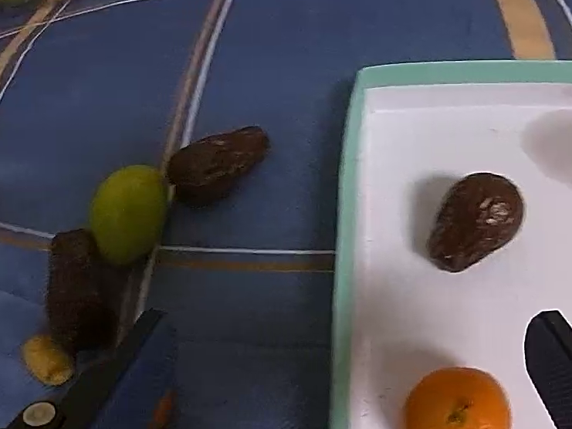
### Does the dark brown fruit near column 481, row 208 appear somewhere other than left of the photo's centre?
Yes.

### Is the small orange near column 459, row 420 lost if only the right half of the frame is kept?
No.

